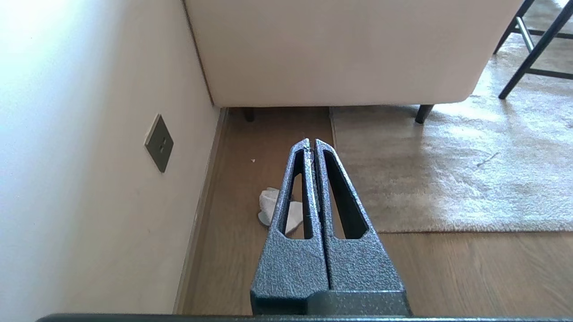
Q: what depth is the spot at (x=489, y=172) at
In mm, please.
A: around 943mm
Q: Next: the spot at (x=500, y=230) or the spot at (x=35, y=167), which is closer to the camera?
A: the spot at (x=35, y=167)
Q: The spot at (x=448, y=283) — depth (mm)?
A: around 740mm
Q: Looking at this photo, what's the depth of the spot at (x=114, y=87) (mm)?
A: around 430mm
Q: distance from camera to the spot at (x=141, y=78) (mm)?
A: around 506mm
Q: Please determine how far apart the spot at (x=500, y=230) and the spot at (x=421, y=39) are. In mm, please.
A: around 578mm
